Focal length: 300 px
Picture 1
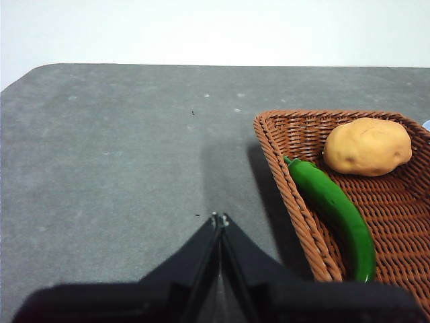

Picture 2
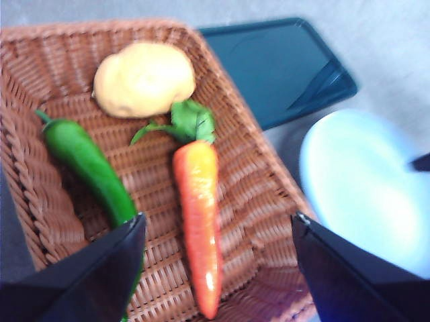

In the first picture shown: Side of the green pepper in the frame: right.
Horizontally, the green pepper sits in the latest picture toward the left.
